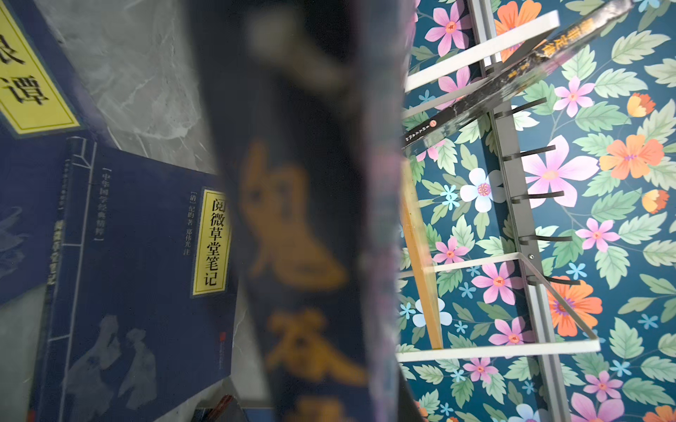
**Question:** Compute the norm of the vector from the spot at pixel (x=425, y=373) to the spot at pixel (x=191, y=289).
Options: 59.1 centimetres | 27.1 centimetres | 40.0 centimetres | 18.3 centimetres
**Answer:** 59.1 centimetres

**Question:** Camera distance of the spot at pixel (x=425, y=373)?
Options: 58.8 centimetres | 34.8 centimetres
**Answer:** 58.8 centimetres

**Question:** Need depth of the spot at pixel (x=163, y=219) from the camera.
Options: 19.9 centimetres | 10.5 centimetres
**Answer:** 19.9 centimetres

